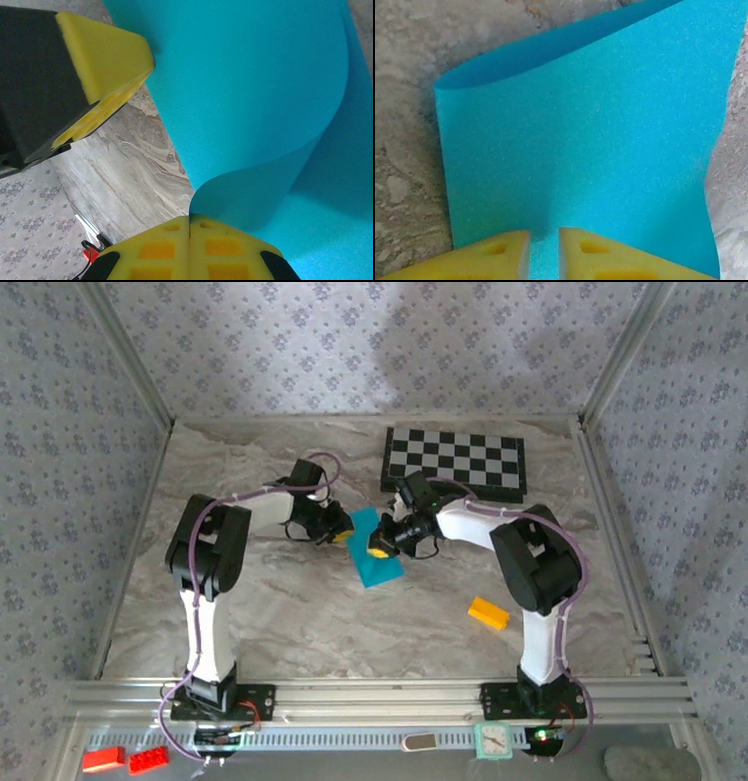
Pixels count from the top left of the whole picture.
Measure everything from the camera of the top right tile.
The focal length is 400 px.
Measured from the fingertips, the sheet at x=610, y=121 is 0.034m away.
